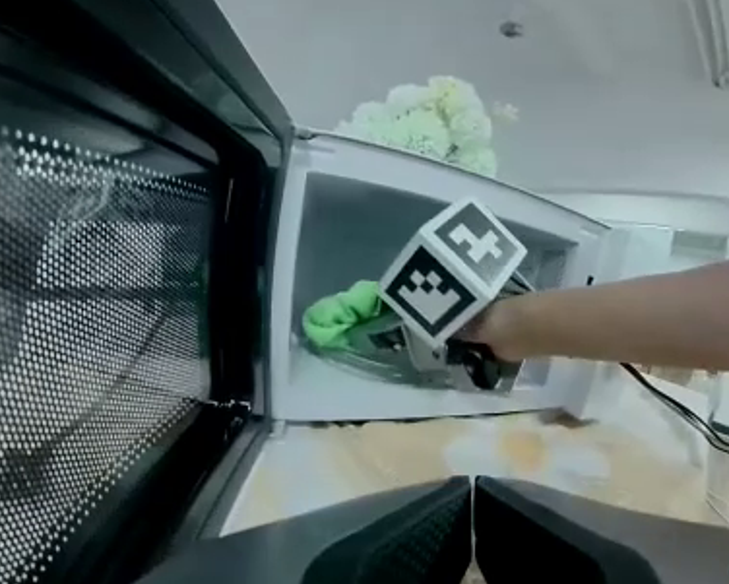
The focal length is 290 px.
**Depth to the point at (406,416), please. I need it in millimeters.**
254

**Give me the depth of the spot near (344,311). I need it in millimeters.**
308

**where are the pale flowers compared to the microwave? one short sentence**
the pale flowers are above the microwave, near the top of its body.

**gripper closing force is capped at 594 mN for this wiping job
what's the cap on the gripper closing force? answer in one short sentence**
the gripper closing force is capped at 594 mN.

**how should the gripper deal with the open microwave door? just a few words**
keep clear and don't bump it

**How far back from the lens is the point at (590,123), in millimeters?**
2416

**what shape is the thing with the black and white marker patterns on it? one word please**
cube

